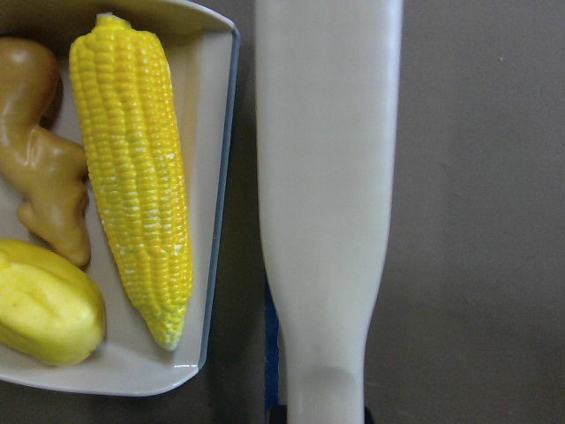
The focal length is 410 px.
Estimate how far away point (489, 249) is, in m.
0.26
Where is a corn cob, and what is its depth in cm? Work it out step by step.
Pixel: (120, 79)
Edges: (93, 190), (184, 174)
Size in the image = √((184 - 93)² + (190 - 174)²) = 92 px
True size ≈ 4.8 cm
Depth = focal length × true size / size in the image = 410 × 4.8 / 92 = 21.4 cm
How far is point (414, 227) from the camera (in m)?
0.26
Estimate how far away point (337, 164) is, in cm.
10.0
